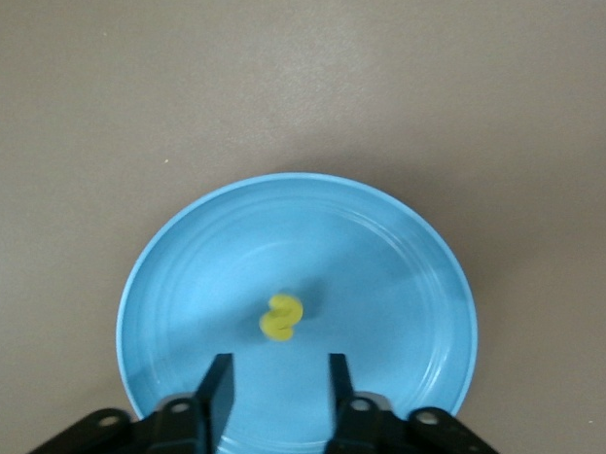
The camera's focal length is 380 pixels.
What is the depth value of the blue plate seen at 398,276 in cm?
=> about 21 cm
